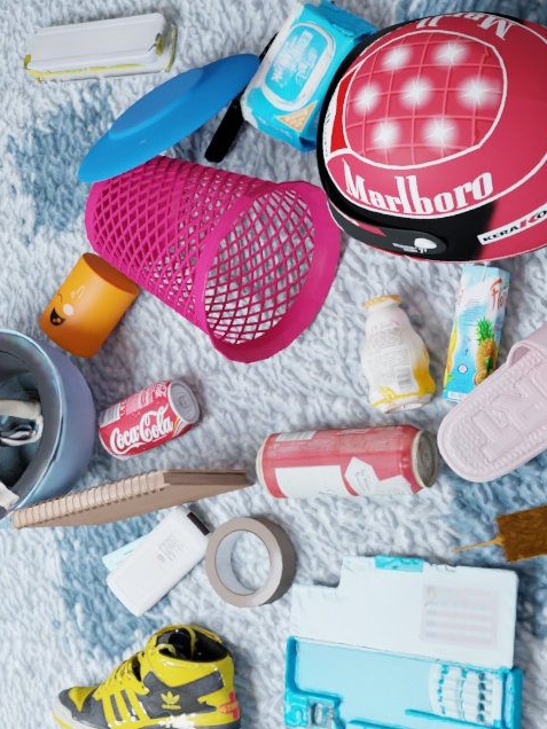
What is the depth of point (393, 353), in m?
0.968
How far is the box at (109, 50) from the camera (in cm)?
125.8
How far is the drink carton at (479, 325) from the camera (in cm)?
96.3
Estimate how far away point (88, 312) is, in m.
1.191
